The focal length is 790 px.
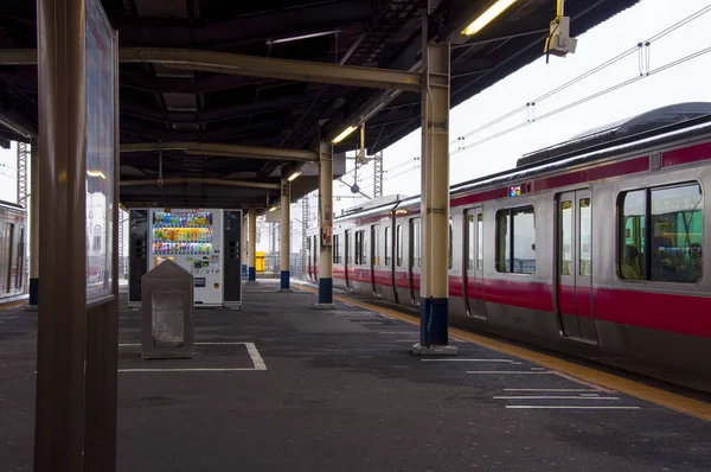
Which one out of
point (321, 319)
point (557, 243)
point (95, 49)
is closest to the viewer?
point (95, 49)

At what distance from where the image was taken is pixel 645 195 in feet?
29.1

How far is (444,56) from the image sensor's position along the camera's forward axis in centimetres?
1114

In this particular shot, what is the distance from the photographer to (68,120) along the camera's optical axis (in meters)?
2.71

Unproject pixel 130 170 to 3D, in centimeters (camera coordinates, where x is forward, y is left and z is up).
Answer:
(2912, 827, 242)

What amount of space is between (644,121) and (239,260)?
1095 cm

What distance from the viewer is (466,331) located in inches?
556

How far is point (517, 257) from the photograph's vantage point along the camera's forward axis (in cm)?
1241

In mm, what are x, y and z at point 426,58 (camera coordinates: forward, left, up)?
(11117, -991, 2490)

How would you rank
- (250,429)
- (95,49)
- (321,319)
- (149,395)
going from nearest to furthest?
(95,49)
(250,429)
(149,395)
(321,319)

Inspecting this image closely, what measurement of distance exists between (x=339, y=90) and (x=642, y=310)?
8131 mm

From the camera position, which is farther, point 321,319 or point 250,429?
point 321,319

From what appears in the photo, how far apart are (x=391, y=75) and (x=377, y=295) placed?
1135cm

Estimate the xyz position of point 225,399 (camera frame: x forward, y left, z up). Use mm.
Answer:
(7387, 1212, -1522)

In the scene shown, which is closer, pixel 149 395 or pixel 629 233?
pixel 149 395

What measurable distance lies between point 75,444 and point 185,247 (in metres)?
16.4

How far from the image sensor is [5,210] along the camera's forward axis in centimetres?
2111

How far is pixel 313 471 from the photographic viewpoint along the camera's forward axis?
16.6 feet

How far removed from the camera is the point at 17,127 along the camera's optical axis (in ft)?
54.2

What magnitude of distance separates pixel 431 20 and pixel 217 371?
550 centimetres

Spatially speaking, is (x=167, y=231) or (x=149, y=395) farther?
(x=167, y=231)

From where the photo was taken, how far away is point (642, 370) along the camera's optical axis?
9.85 metres

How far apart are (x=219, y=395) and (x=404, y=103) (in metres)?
10.5
